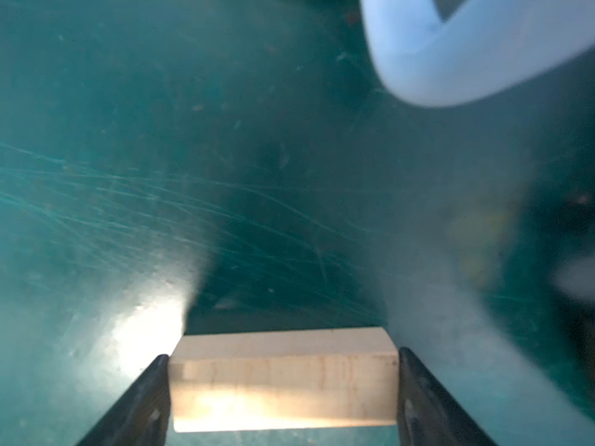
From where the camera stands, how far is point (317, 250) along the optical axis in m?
0.099

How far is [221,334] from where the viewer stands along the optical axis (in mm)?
102

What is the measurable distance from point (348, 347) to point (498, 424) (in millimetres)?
74

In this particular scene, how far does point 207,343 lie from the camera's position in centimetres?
9.5

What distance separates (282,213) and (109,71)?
0.071m

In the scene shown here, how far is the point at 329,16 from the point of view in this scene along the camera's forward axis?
0.278 ft

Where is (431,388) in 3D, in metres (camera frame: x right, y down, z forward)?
(0.036, 0.041, 0.080)

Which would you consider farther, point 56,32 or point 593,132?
point 593,132

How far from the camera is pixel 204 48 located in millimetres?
83

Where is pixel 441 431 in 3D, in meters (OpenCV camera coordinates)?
(0.034, 0.046, 0.072)

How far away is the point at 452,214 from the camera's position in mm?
101

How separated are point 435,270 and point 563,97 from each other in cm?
6.5

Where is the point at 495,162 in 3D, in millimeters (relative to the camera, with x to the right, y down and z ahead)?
(65, -19, 98)

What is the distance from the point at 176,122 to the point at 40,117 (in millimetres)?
46

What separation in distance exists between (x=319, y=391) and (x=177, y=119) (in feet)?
0.311

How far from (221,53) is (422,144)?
0.234 ft

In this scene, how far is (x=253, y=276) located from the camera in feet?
0.323

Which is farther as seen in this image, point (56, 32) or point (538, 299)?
point (538, 299)

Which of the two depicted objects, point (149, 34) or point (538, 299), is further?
point (538, 299)

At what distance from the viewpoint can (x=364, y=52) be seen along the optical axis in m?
0.088

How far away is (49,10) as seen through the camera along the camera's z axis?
0.077m
